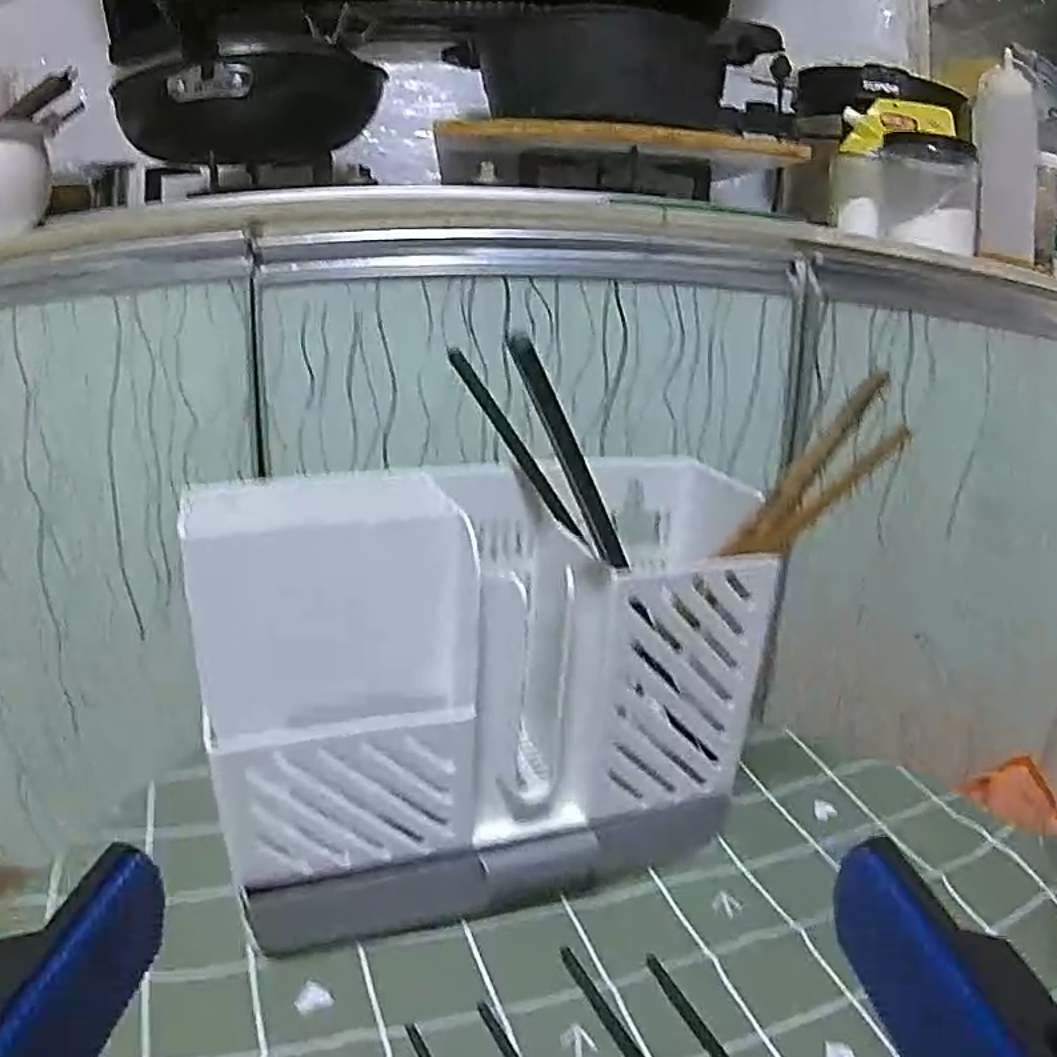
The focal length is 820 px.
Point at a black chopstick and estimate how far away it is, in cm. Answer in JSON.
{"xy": [520, 344], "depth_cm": 25.0}
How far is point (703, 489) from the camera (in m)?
0.380
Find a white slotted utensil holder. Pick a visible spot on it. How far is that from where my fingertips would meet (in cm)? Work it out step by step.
Where the fingertips would meet: pixel (492, 842), depth ≈ 13.1 cm
White slotted utensil holder: pixel (483, 687), depth ≈ 31.7 cm
Forward = object depth − fingertip depth = 31.7 − 13.1 = 18.6 cm
Right of the fingertips ≈ -0.4 cm
Down from the fingertips ≈ -1.2 cm
Total distance = √(forward² + right² + down²) = √(18.6² + (-0.4)² + (-1.2)²) = 18.6 cm
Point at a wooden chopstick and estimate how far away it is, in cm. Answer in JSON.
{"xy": [839, 428], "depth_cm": 29.0}
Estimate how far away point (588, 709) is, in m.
0.335
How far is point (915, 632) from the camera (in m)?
0.742
